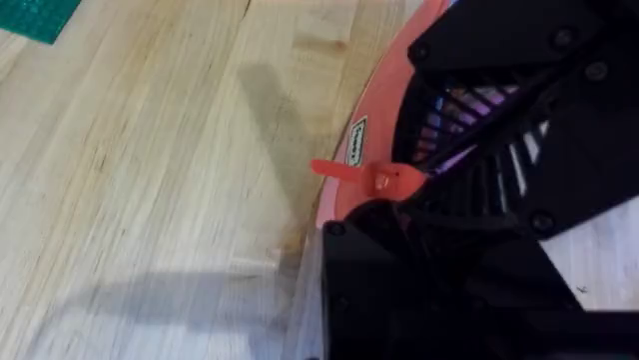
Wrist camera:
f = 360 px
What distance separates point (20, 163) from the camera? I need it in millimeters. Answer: 234 millimeters
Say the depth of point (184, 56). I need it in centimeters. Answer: 28.1 centimeters
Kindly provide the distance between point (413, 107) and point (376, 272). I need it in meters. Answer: 0.081 meters
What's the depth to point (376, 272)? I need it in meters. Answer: 0.139 meters
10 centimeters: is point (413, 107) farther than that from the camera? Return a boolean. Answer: True
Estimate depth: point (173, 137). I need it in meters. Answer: 0.259 meters
